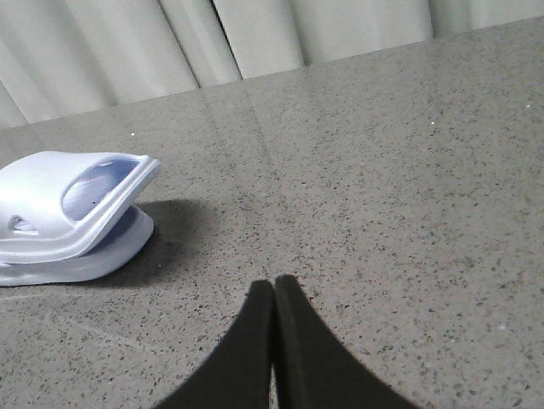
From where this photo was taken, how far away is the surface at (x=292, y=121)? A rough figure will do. I'd estimate 46 cm.
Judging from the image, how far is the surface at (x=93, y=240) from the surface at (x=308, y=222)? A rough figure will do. roughly 15 cm
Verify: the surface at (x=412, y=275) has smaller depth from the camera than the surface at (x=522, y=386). Nope.
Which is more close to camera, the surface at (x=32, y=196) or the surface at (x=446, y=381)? The surface at (x=446, y=381) is the nearer one.
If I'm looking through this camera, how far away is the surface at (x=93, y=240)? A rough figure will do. That's 28 cm.
